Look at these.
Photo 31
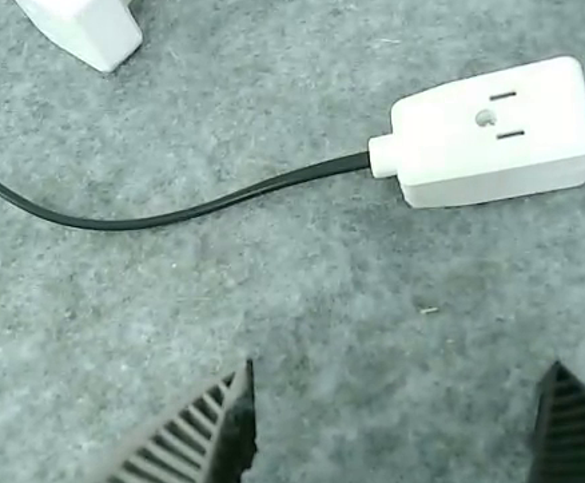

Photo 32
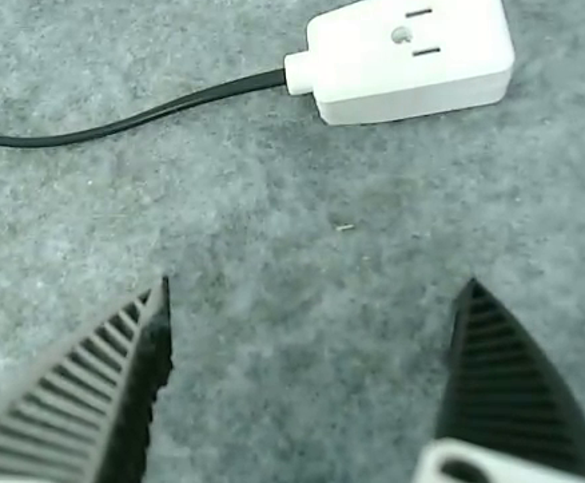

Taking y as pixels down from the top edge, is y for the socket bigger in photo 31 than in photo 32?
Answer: Yes
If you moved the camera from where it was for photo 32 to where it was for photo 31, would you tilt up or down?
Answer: Up
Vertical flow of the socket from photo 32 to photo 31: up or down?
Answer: Down
